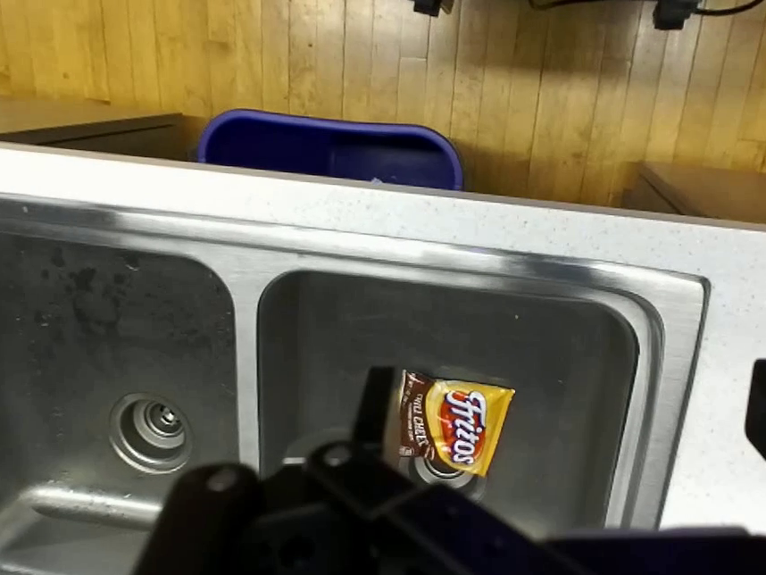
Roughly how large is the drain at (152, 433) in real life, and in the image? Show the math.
True size ≈ 9.7 cm
Endpoints: (111, 433), (189, 433)
Apparent size = 189 - 111 = 78 px
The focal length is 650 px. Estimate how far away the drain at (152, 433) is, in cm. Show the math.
Depth = focal length * true size / apparent size = 650 * 9.7 / 78 = 80.8 cm
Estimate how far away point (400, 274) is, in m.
0.589
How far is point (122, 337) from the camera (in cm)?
79.1
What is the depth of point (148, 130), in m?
1.284
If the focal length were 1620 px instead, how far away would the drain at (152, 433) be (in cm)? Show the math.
Depth = focal length * true size / apparent size = 1620 * 9.7 / 78 = 201.5 cm
